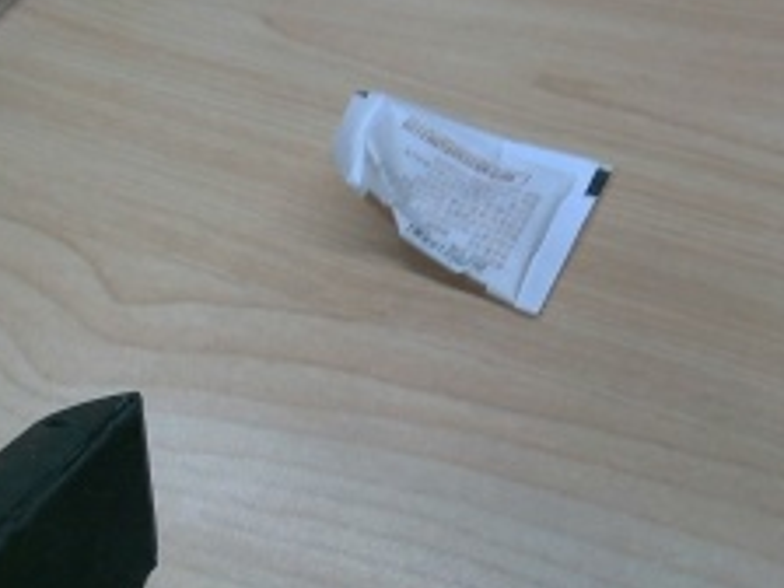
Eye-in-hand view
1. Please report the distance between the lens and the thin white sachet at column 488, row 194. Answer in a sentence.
The camera sees the thin white sachet at column 488, row 194 at a depth of 18.4 cm.
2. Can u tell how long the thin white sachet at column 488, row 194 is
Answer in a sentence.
Tip to tip, the thin white sachet at column 488, row 194 measures about 6.1 cm.
